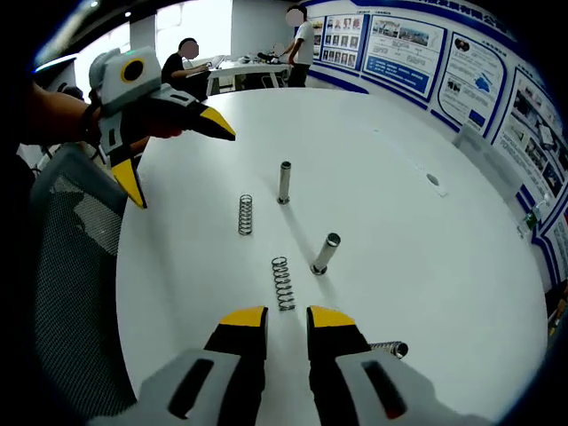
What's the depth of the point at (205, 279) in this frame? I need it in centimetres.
About 17 cm.
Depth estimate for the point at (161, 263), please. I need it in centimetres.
About 17 cm.
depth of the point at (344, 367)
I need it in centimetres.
About 5 cm.
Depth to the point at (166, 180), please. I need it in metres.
About 0.26 m.
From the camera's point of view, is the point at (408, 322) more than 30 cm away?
No.
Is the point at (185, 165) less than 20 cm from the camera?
No.
